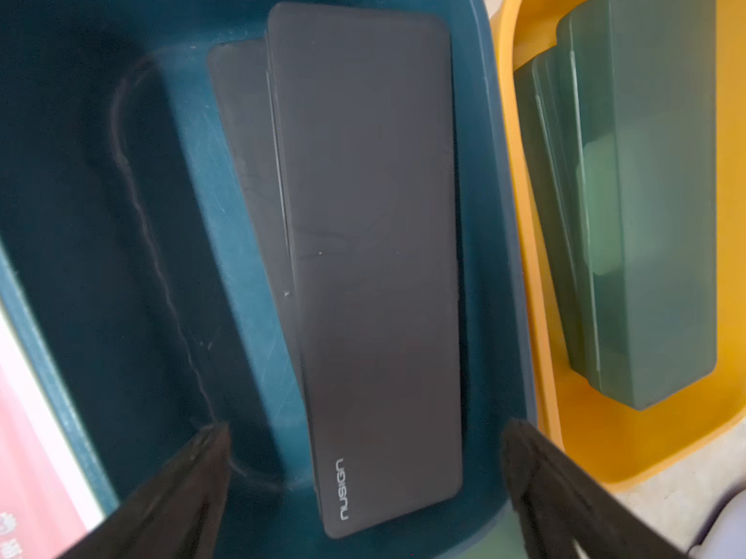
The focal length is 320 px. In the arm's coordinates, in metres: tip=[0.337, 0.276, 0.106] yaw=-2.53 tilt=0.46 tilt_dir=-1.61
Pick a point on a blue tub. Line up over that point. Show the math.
Blue tub: pixel (51, 211)
Going straight down, the gripper lands at: (337, 389)
Offset right in the picture ≈ -0.096 m
Offset up in the picture ≈ 0.066 m
Picture right, in the arm's axes = (cos(yaw), sin(yaw)) = (cos(-2.53), sin(-2.53)) = (-0.819, -0.574)
Picture up, in the arm's axes = (-sin(yaw), cos(yaw)) = (0.574, -0.819)
Move = offset right * picture right + offset up * picture up = -0.096 * (-0.819, -0.574) + 0.066 * (0.574, -0.819) = (0.117, 0.001) m
New position = tip + move = (0.337, 0.276) + (0.117, 0.001) = (0.454, 0.277) m
Length of the move = sqrt(0.117^2 + 0.001^2) = 0.117 m
Lined up before the move (within 0.02 m)? 0.117 >= 0.02, so no
